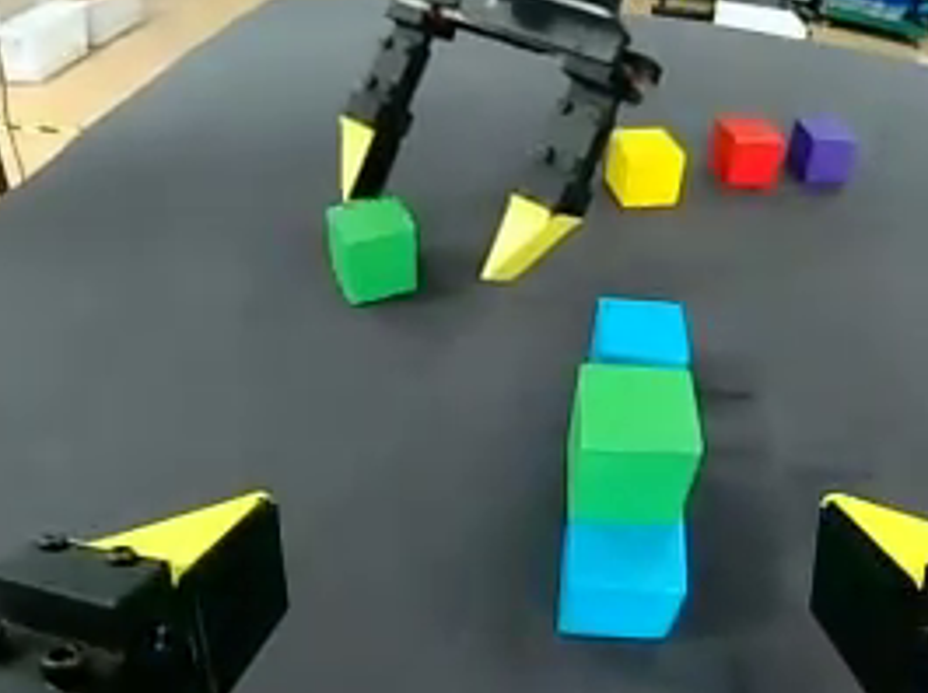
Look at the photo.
- After mirroring the image top-to-bottom, is the purple cube @ (821, 152) on the right or left side?
- Right
- If the gripper traveled in a straight line from the camera to each object, which trip would be shorter, the green cube @ (635, 421) or the purple cube @ (821, 152)?
- The green cube
- In a camera coordinate system whose z axis points into the scene, would the blue cube @ (635, 334) sit at a lower z than the purple cube @ (821, 152)?
- Yes
- In the camera's image, would moving the green cube @ (635, 421) straight to the left head it toward the purple cube @ (821, 152)?
- No
- If you ran np.flipud on the photo, which side would the green cube @ (635, 421) appear on, left or right?
- Right
- Should a person facing the camera turn left to look at the blue cube @ (635, 334)?
- Yes
